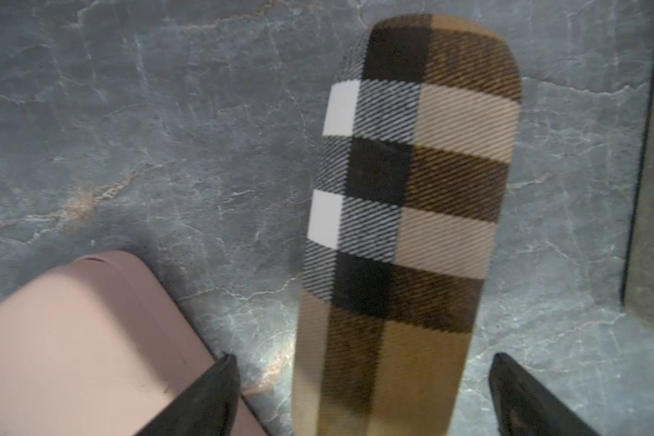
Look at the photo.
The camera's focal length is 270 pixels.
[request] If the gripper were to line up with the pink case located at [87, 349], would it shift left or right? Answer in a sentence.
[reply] To bring the tool in line with the pink case located at [87, 349], nudge it left.
